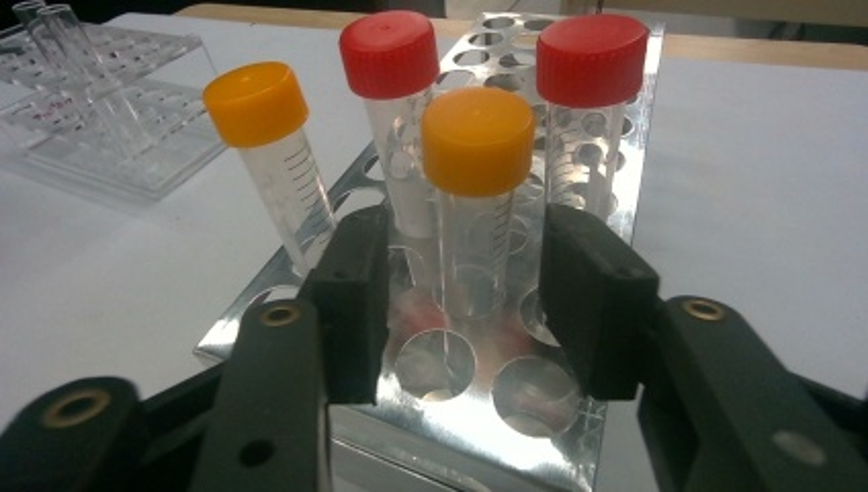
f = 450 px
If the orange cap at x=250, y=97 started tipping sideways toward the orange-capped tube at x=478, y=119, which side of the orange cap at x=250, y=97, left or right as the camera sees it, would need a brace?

right

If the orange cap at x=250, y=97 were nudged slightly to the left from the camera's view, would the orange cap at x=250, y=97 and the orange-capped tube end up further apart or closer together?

further apart

